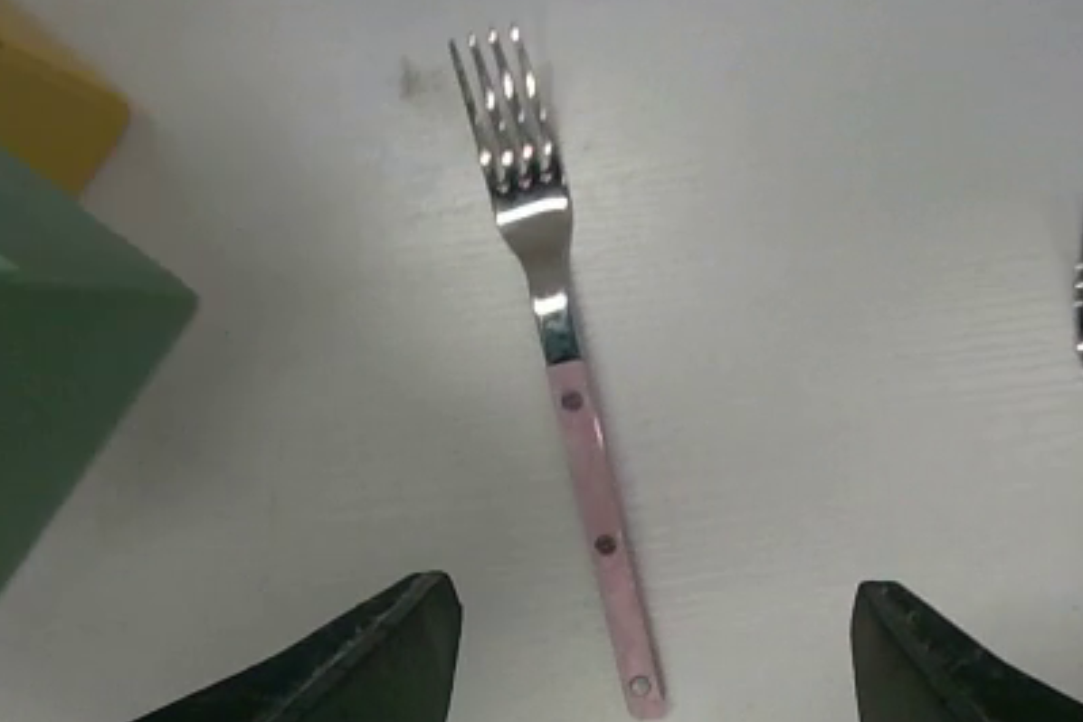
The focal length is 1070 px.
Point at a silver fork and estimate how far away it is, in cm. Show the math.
Position in the image: (506, 109)
Endpoints: (487, 34), (667, 703)
Size in the image = √((667 − 487)² + (703 − 34)²) = 693 px
Physical size ≈ 21.9 cm
Depth = focal length × physical size ÷ size in the image = 1070 × 21.9 ÷ 693 = 33.8 cm
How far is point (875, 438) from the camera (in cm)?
33.2
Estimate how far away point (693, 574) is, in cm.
33.9
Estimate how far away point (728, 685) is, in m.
0.341
